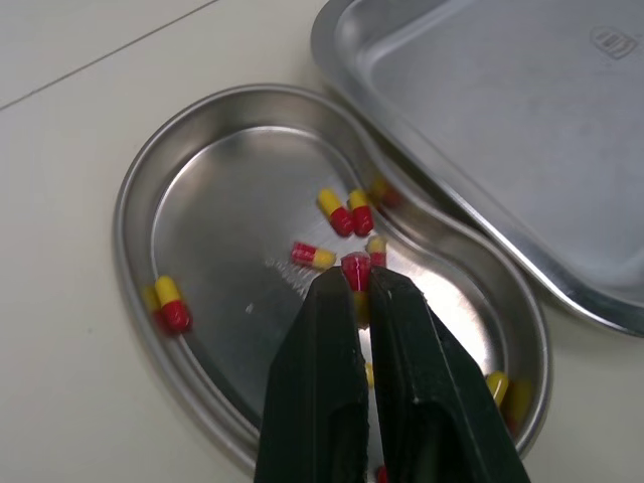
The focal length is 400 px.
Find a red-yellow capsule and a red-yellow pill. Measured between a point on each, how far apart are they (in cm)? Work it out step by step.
Red-yellow capsule: at (358, 203), depth ≈ 16.3 cm
Red-yellow pill: at (338, 216), depth ≈ 16.3 cm
Offset in the image plane ≈ 1.0 cm
Depth offset = 16.3 - 16.3 = 0.0 cm
Total distance = sqrt(offset in the image plane^2 + depth offset^2) = sqrt(1.0^2 + 0.0^2) = 1.0 cm
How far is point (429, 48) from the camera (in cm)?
21.7
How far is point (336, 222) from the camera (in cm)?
16.2
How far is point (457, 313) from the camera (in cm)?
14.9
